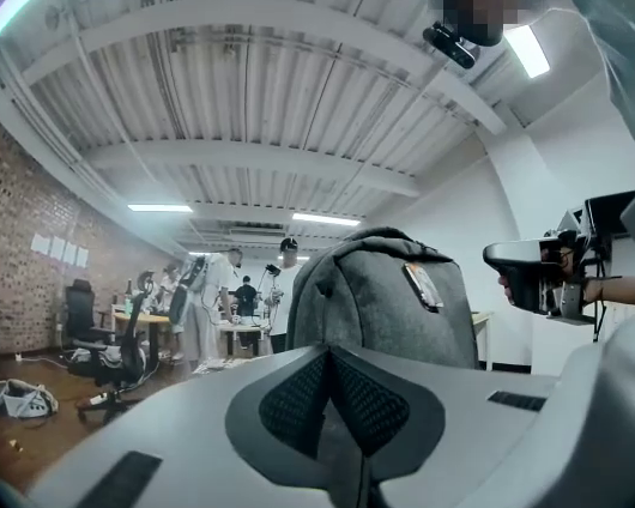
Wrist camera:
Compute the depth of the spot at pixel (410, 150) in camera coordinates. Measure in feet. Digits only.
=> 7.1
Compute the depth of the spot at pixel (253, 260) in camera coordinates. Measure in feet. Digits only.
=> 16.1
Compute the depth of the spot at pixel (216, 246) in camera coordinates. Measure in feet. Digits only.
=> 15.2
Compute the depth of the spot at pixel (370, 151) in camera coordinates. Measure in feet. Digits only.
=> 7.3
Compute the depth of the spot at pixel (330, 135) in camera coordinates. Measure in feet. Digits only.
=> 6.6
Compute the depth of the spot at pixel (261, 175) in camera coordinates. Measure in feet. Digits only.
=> 8.9
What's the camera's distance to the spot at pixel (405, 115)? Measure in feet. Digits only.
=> 5.1
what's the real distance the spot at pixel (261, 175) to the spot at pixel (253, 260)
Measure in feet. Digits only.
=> 9.1
